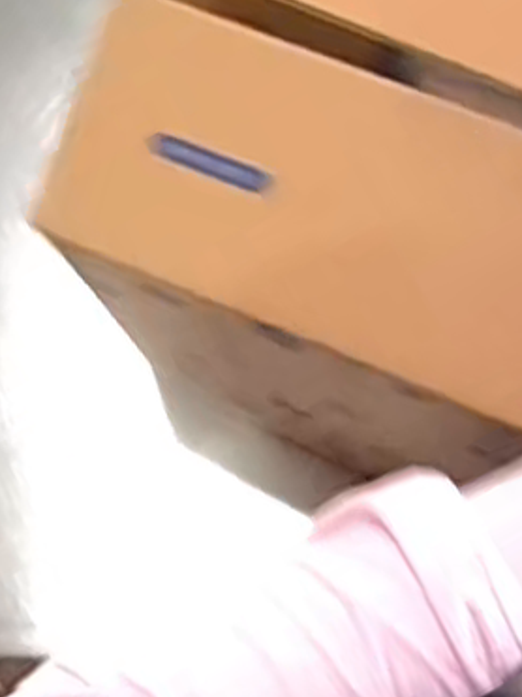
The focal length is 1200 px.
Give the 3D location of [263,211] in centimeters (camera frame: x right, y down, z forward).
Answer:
(0.1, -5.3, 45.7)

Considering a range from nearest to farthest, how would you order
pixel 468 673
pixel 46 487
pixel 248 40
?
pixel 468 673, pixel 248 40, pixel 46 487

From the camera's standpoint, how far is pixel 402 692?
0.361m

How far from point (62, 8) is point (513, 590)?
26.04 inches

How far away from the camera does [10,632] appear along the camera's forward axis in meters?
0.769

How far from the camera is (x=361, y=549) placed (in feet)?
1.237

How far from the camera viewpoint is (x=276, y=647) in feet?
1.168

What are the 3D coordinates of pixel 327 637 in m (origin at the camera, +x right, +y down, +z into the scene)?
(0.019, 0.084, 0.360)

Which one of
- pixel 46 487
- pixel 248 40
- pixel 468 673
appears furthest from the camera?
pixel 46 487

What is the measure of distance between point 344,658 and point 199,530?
1.357 ft

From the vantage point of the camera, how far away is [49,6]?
0.897 m

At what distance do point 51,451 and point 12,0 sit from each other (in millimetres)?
360

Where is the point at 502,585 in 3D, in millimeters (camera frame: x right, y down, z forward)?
(72, 70, 366)

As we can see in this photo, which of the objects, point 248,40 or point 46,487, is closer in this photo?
point 248,40

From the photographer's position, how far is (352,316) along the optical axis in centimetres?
45.1

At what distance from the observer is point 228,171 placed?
45.7 centimetres

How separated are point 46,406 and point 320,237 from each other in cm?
39.5

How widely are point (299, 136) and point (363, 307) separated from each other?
0.226 feet

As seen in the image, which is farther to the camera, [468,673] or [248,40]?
[248,40]

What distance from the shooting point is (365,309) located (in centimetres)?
44.9

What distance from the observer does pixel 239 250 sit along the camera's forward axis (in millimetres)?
459

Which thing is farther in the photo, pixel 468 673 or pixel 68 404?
pixel 68 404

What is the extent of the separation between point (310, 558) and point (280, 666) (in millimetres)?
34
